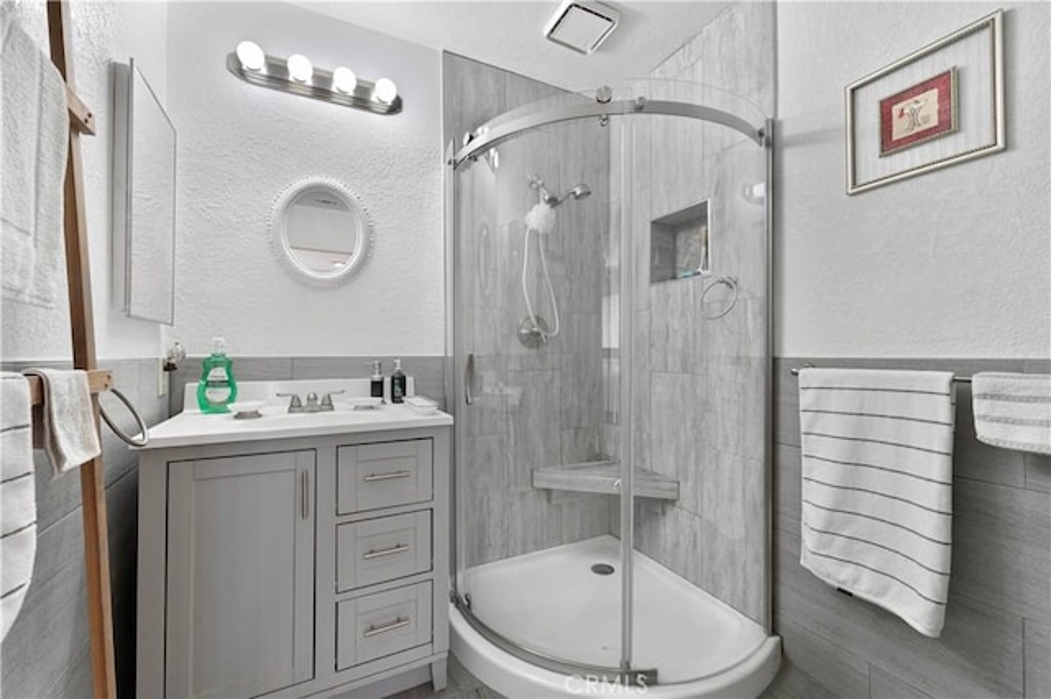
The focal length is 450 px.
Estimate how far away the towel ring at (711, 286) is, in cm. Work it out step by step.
Endpoints: (718, 277), (718, 319)
Actual span ≈ 14.3 cm
Apparent span = 319 - 277 = 42 px
Distance = focal length × actual span / apparent span = 450 × 14.3 / 42 = 153.2 cm
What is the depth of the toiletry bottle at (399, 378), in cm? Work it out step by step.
Endpoints: (398, 359), (398, 403)
Actual span ≈ 18.4 cm
Apparent span = 403 - 359 = 44 px
Distance = focal length × actual span / apparent span = 450 × 18.4 / 44 = 188.2 cm
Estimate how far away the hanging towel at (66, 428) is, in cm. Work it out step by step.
Endpoints: (55, 369), (72, 469)
Actual span ≈ 15.9 cm
Apparent span = √((72 - 55)² + (469 - 369)²) = 101 px
Distance = focal length × actual span / apparent span = 450 × 15.9 / 101 = 70.8 cm
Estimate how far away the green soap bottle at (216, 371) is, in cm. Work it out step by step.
Endpoints: (217, 337), (217, 413)
Actual span ≈ 26.4 cm
Apparent span = 413 - 337 = 76 px
Distance = focal length × actual span / apparent span = 450 × 26.4 / 76 = 156.3 cm
